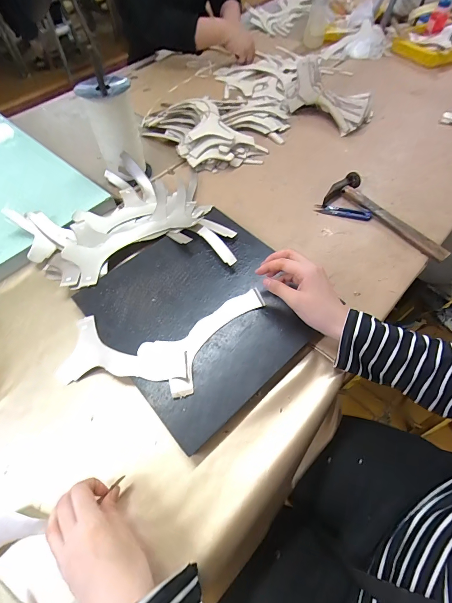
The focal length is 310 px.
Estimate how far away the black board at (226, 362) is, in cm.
48.0
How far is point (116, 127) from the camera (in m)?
0.583
